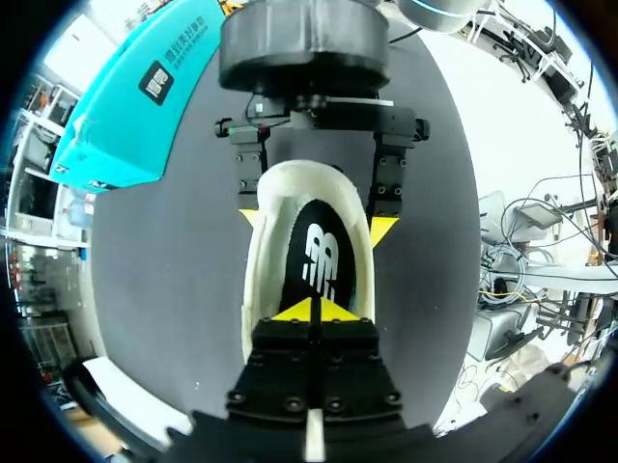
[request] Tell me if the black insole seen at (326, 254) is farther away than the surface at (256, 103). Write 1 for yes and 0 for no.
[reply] 1
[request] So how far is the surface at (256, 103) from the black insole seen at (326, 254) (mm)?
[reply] 120 millimeters.
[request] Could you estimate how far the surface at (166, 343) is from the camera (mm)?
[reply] 197 millimeters.
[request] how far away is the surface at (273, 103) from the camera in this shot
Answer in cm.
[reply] 11.6 centimeters.
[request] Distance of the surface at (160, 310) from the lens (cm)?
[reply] 20.3 centimeters.
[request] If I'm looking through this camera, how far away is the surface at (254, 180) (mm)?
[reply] 141 millimeters.
